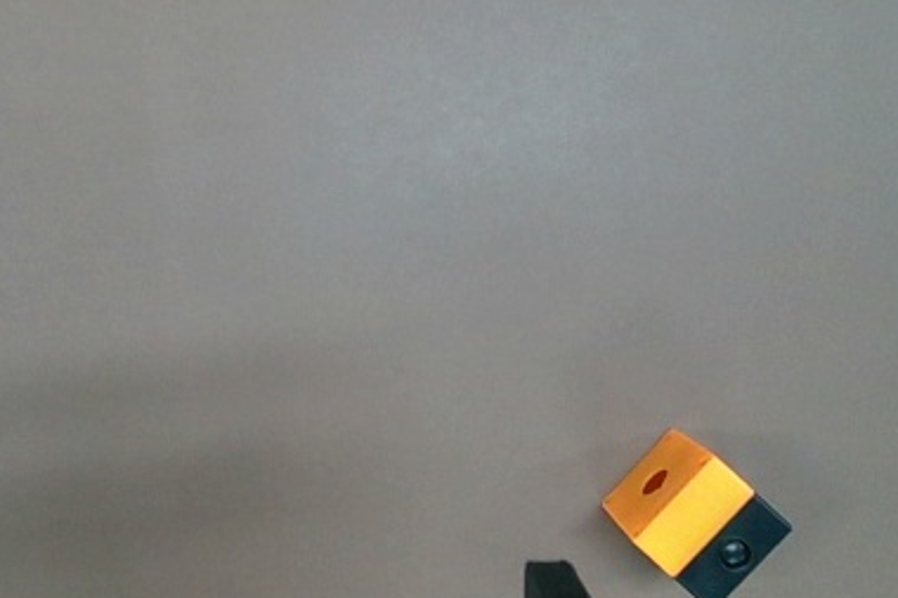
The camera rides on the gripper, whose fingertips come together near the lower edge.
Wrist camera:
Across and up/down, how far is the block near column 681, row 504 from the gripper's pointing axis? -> right by 22.9 centimetres, then down by 13.5 centimetres
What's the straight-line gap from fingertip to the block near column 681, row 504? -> 44.7 centimetres
